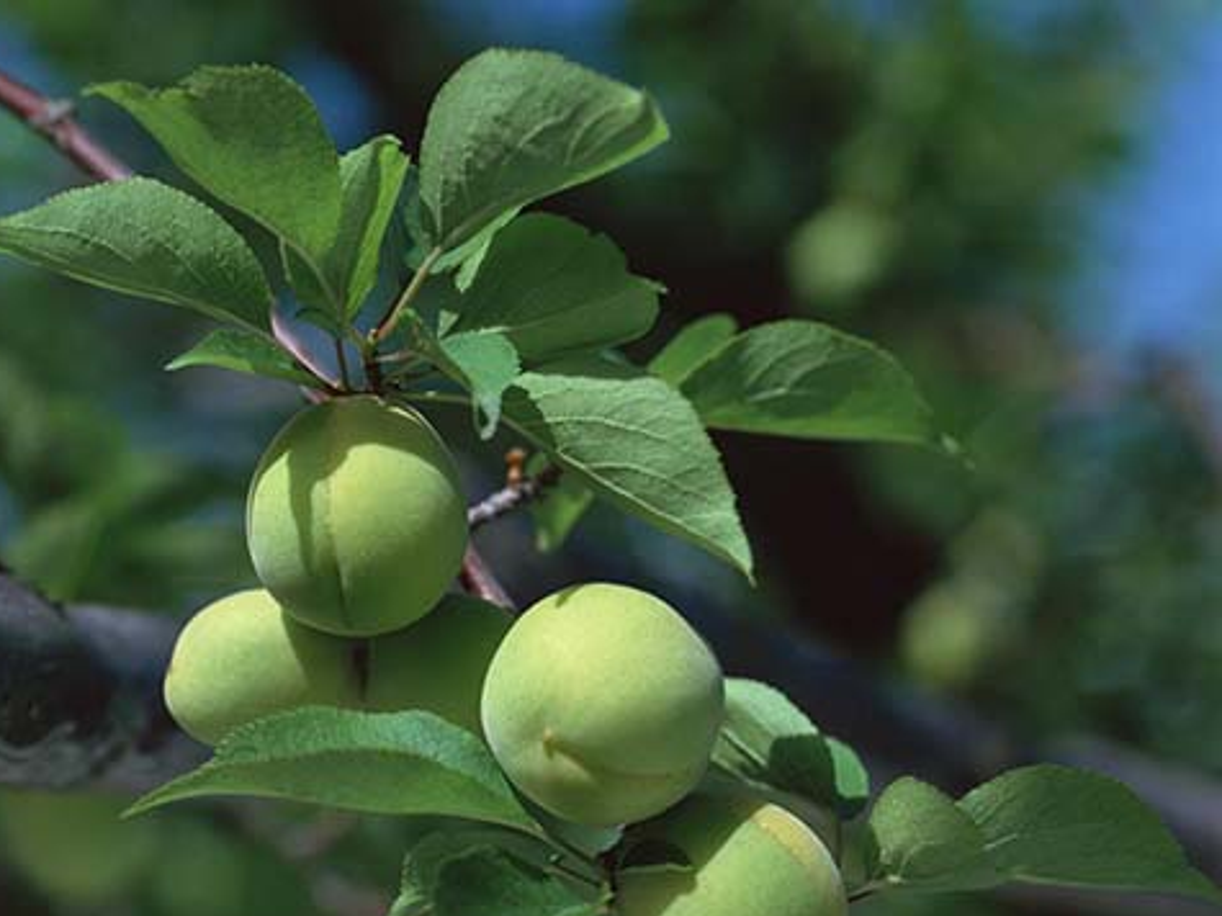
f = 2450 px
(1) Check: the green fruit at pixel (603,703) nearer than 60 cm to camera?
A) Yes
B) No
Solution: A
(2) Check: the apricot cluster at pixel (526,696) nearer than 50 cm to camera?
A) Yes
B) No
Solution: A
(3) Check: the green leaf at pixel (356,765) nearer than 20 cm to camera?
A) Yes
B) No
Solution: B
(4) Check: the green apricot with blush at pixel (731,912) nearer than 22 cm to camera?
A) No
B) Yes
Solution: A
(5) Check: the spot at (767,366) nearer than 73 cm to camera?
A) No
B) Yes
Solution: B
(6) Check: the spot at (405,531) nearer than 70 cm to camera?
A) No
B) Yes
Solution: B
